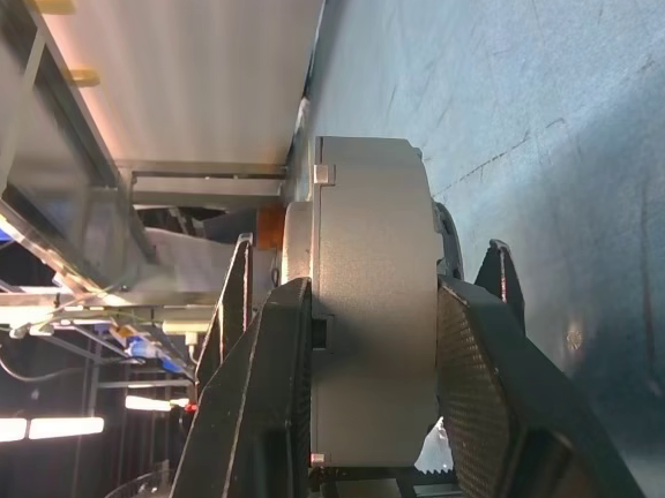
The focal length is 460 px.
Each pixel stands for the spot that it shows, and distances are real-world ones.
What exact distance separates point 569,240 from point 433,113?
15.2cm

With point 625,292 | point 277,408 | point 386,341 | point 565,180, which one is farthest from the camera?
point 565,180

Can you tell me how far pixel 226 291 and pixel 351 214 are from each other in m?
0.04

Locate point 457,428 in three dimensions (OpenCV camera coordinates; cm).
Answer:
(2.2, 3.1, 8.0)

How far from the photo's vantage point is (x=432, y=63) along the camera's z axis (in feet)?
0.96

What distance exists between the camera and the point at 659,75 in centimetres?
12.9

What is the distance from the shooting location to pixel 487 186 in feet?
0.73

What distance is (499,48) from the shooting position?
214 mm

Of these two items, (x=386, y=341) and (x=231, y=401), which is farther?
(x=386, y=341)

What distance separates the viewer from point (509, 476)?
0.208 feet

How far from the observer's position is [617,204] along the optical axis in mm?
143

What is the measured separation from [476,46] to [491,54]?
0.71 inches

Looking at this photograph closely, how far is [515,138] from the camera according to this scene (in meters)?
0.20

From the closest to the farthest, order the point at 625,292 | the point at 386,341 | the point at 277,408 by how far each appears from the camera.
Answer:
1. the point at 277,408
2. the point at 386,341
3. the point at 625,292

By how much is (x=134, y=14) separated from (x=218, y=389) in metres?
0.89

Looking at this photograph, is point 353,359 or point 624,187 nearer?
point 353,359

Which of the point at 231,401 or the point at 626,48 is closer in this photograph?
the point at 231,401

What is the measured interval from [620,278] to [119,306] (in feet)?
2.98

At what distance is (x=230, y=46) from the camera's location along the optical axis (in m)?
0.83

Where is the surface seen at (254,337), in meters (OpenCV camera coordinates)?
(-0.013, 0.014, 0.074)

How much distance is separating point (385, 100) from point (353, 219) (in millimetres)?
329

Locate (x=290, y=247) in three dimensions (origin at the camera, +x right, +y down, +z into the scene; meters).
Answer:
(-0.010, 0.000, 0.106)

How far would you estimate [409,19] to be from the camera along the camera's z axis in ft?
1.11
